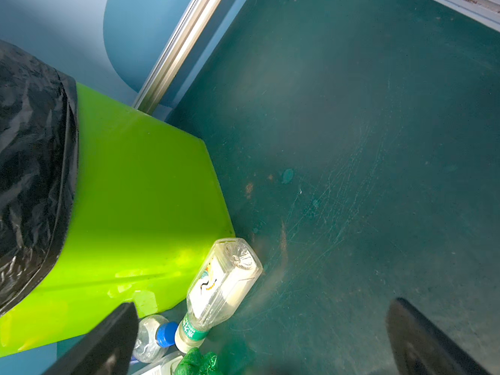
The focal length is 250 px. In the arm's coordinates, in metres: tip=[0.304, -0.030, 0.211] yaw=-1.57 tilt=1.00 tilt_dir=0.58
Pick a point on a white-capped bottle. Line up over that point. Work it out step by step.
White-capped bottle: pixel (231, 270)
Spot straight below the gripper: (386, 277)
Error right in the picture ≈ -0.153 m
Error up in the picture ≈ 0.004 m
Picture right, in the arm's axes = (cos(yaw), sin(yaw)) = (cos(-1.57), sin(-1.57)) = (0.001, -1.000)
Picture up, in the arm's axes = (-sin(yaw), cos(yaw)) = (1.000, 0.001)
Move = error right × picture right + error up × picture up = -0.153 × (0.001, -1.000) + 0.004 × (1.000, 0.001) = (0.004, 0.153) m
New position = tip + move = (0.304, -0.030) + (0.004, 0.153) = (0.308, 0.123) m
Distance to move = √(0.004² + 0.153²) = 0.153 m
Lined up already (within 0.02 m)? 0.153 ≥ 0.02, so no
